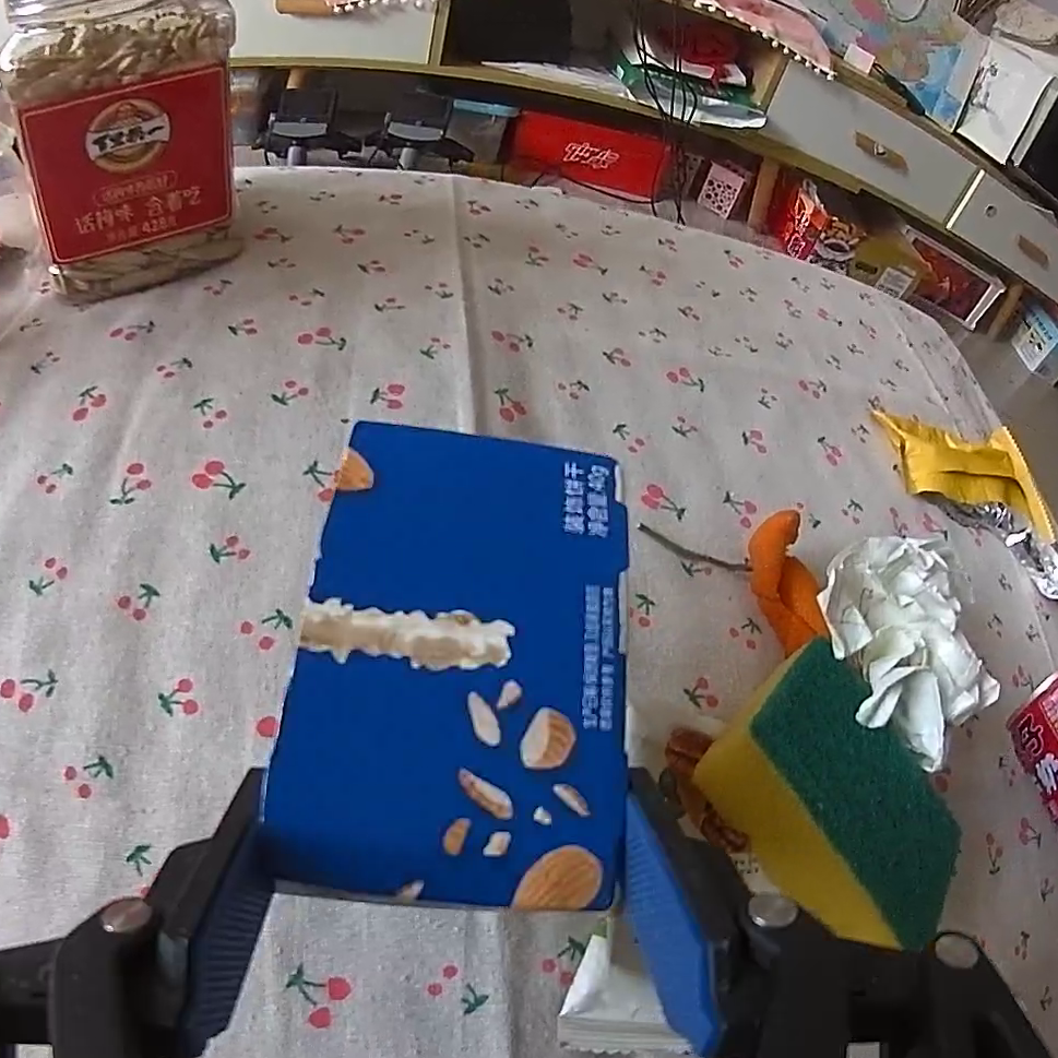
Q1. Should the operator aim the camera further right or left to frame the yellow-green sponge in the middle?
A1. right

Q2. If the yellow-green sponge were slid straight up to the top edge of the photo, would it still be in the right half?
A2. yes

